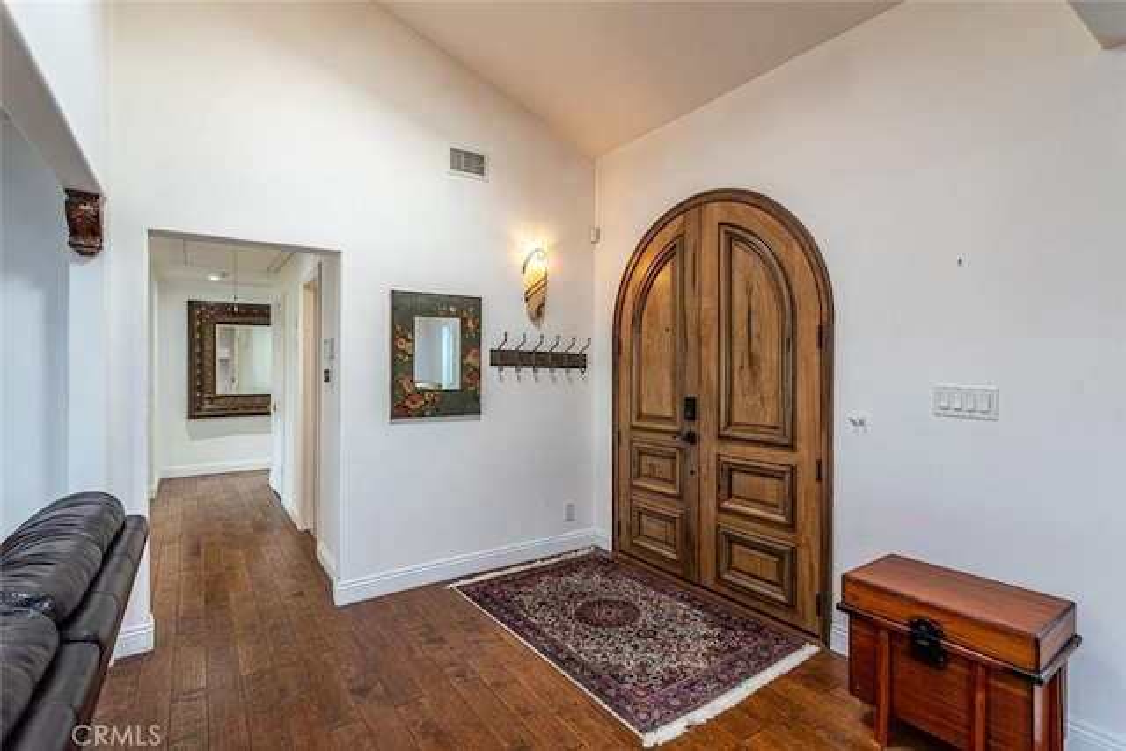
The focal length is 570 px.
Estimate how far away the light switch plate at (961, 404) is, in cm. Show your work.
Endpoints: (933, 400), (998, 404)
Physical size ≈ 25.7 cm
Apparent size = √((998 − 933)² + (404 − 400)²) = 65 px
Distance = focal length × physical size / apparent size = 570 × 25.7 / 65 = 225.4 cm
